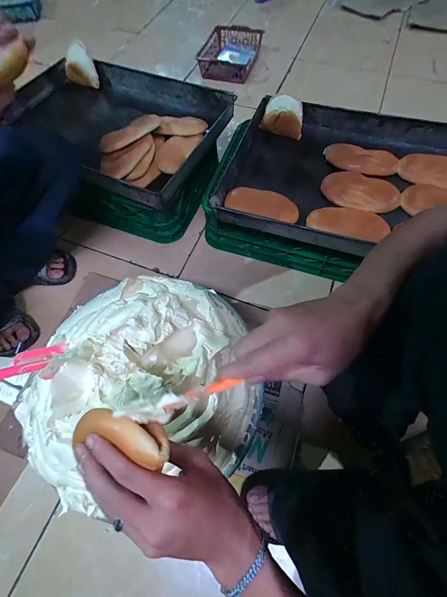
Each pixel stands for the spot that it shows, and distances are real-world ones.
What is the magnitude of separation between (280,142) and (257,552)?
33.35 inches

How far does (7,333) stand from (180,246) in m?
0.502

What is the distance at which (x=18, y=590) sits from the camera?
470mm

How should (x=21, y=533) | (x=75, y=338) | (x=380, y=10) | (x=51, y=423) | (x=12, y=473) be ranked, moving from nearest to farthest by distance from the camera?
(x=51, y=423) < (x=75, y=338) < (x=21, y=533) < (x=12, y=473) < (x=380, y=10)

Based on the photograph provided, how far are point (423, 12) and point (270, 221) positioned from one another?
2.274 meters

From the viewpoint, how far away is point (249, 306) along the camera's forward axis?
27.95 inches

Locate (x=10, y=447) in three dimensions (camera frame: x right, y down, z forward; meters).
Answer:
(-0.475, 0.330, 0.595)

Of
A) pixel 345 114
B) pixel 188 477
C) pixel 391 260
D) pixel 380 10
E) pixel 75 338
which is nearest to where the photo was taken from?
pixel 188 477

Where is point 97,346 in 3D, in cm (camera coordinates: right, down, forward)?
(-18.6, 7.1, 39.6)

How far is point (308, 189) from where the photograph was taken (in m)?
0.662

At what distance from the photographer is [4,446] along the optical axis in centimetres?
59.1

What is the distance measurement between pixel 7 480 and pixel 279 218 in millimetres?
877

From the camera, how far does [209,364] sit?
40.5cm

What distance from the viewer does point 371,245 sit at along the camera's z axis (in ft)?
1.748

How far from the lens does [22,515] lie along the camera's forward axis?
54.9 centimetres

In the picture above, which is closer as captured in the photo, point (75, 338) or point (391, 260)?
point (391, 260)

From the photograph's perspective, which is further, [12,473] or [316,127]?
[316,127]

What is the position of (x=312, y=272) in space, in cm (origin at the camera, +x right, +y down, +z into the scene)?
(24.7, -7.2, 74.1)

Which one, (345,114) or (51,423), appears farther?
(345,114)

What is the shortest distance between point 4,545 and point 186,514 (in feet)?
1.993

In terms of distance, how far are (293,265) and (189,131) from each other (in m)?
0.471

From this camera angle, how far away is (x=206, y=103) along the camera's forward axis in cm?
78.5

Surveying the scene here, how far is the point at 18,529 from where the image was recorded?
54.2 cm
